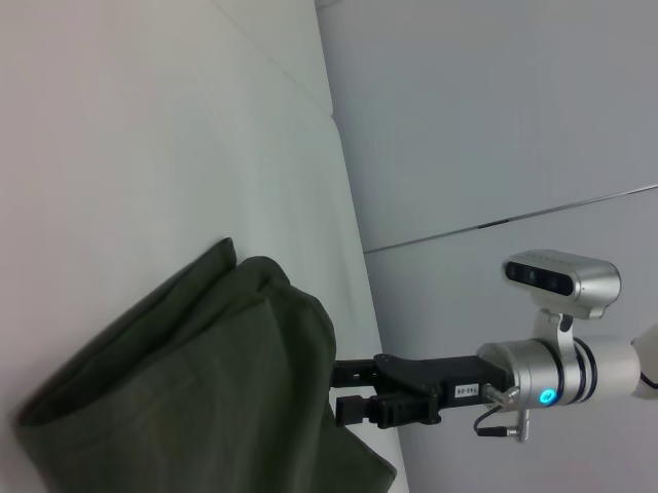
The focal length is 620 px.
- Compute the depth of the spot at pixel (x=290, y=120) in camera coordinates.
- 0.712 m
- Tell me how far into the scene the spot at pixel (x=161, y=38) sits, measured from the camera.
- 0.461 m
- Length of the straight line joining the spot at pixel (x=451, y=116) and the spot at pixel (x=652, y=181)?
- 0.269 m
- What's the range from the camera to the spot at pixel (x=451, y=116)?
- 0.884 m
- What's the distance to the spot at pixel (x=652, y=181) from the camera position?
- 0.792 m
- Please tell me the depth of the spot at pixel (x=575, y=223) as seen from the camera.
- 0.821 m
